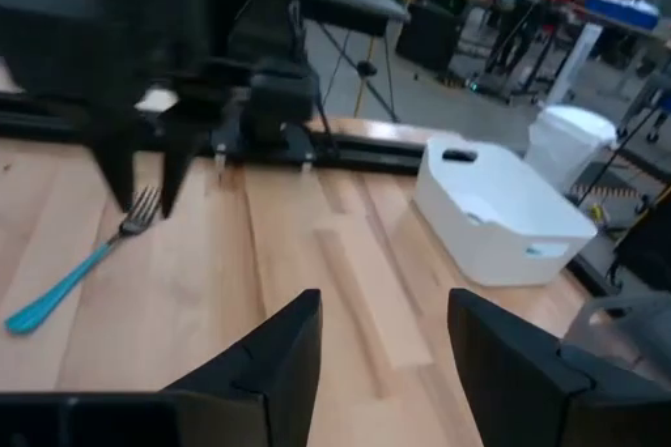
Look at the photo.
From the wrist camera view, how far is the blue-handled fork at x=73, y=277 from the fingertips? Measure in mm.
Answer: 311
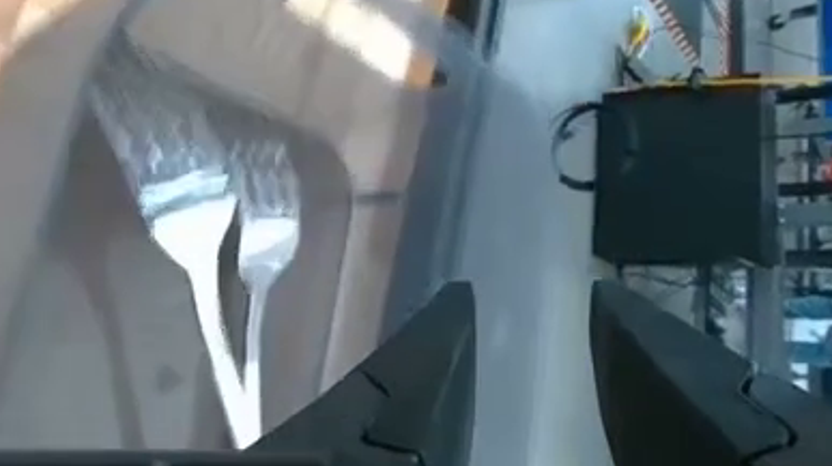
From the wrist camera view, how far is the grey bin at x=31, y=205 from the fingertips? Measure in mm.
Answer: 131
